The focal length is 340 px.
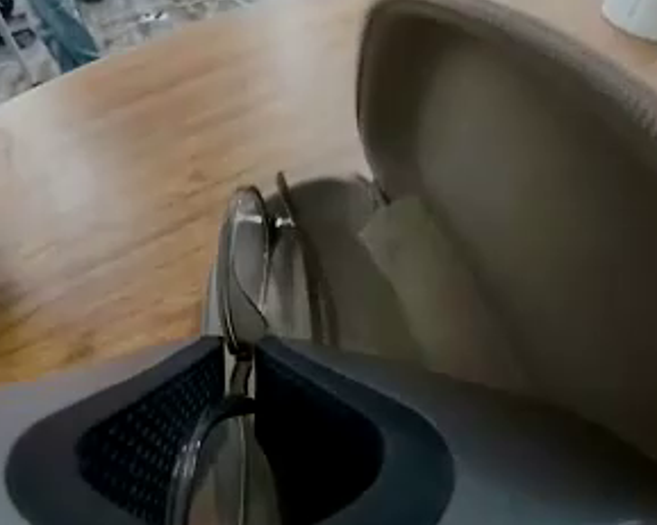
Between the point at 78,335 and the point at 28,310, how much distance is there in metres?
0.043

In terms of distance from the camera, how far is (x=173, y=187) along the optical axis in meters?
0.202

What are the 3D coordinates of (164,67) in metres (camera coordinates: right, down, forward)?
(-0.160, -0.191, 0.278)

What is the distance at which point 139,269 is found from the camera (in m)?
0.173

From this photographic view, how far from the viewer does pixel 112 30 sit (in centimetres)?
206.8

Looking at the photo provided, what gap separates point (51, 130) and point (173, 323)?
0.240 meters

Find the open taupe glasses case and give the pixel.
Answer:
(596, 228)

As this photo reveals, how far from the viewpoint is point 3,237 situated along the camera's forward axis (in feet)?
0.587

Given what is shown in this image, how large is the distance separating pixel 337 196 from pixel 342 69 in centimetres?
14.3

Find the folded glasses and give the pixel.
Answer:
[246, 253]

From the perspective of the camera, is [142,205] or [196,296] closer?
[196,296]

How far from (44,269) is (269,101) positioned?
20.2cm

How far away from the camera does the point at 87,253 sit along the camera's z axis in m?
0.177

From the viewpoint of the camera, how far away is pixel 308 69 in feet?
0.872

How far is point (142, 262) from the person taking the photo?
175 mm

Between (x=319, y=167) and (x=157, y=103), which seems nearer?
(x=319, y=167)

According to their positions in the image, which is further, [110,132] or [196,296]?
[110,132]

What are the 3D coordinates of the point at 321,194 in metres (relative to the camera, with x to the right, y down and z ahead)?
(-0.003, -0.039, 0.198)

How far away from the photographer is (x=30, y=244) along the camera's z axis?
178mm
